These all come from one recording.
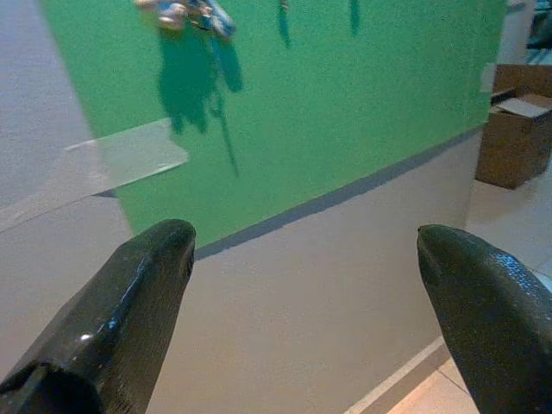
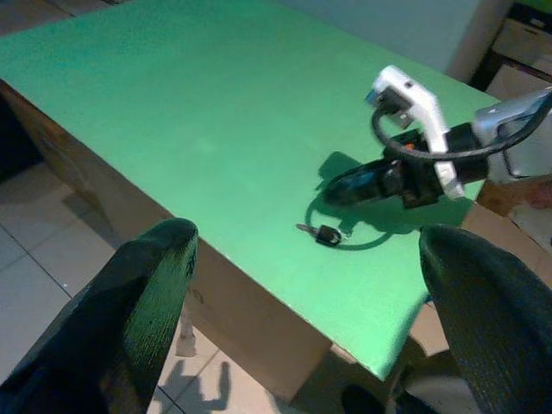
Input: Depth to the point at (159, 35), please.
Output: Roughly 51.3 centimetres from the viewpoint.
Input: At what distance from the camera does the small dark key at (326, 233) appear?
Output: Estimated at 32.6 centimetres.
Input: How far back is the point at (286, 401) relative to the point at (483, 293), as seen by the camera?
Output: By about 65.5 centimetres.
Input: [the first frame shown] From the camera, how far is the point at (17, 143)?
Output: 26.1 centimetres from the camera.
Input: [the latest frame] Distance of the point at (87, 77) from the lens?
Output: 43.0 centimetres.
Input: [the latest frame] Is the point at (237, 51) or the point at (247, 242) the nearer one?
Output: The point at (247, 242) is the nearer one.
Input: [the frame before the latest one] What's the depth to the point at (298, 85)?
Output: Somewhere near 36.8 centimetres.
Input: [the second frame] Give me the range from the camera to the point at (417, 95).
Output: Around 24.6 centimetres.
